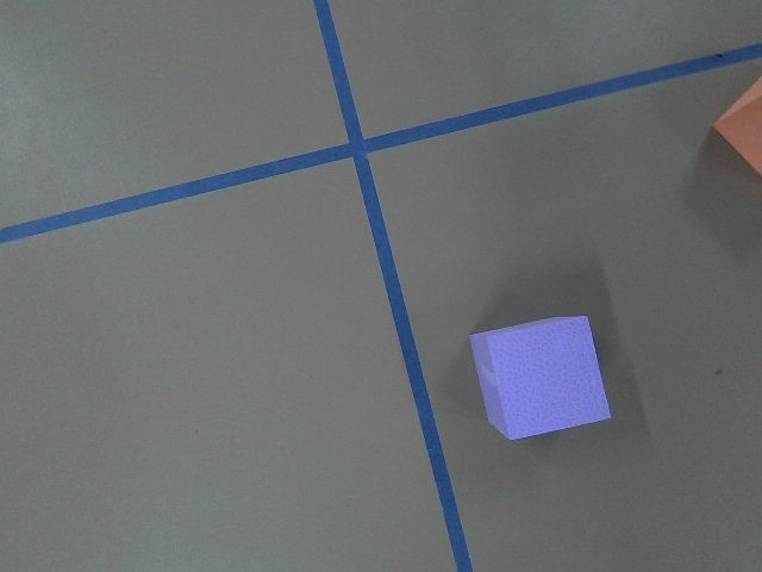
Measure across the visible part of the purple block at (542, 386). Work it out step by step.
Actual size ≈ 6.2 cm
Edge pixels: (528, 323), (552, 430)
Size in pixels = √((552 - 528)² + (430 - 323)²) = 110 px
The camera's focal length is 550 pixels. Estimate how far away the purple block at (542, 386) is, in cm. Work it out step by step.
Distance from the camera = focal length × actual size / size in pixels = 550 × 6.2 / 110 = 31.0 cm
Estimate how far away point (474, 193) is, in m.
0.389
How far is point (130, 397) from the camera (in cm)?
38.1
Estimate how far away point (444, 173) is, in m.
0.390
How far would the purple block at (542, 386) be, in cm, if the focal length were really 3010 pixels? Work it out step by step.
Distance from the camera = focal length × actual size / size in pixels = 3010 × 6.2 / 110 = 169.7 cm
